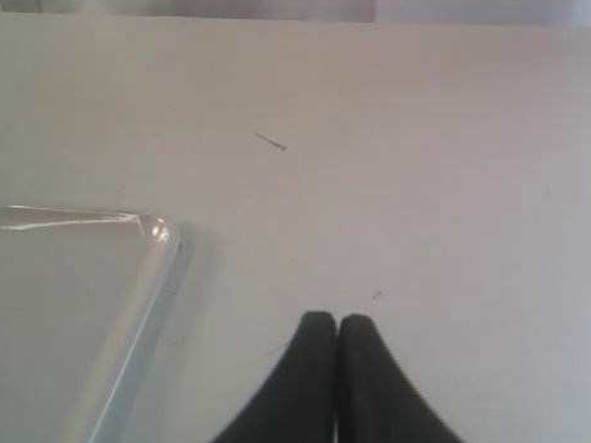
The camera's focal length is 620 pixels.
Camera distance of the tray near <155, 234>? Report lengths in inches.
approximately 16.1 in

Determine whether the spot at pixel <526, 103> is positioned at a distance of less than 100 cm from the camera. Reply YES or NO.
YES

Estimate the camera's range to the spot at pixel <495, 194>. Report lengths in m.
approximately 0.428 m

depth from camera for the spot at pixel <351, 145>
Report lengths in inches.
approximately 19.3 in

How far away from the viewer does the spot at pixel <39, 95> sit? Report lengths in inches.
approximately 22.8 in

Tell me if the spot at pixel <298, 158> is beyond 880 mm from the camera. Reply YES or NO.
NO

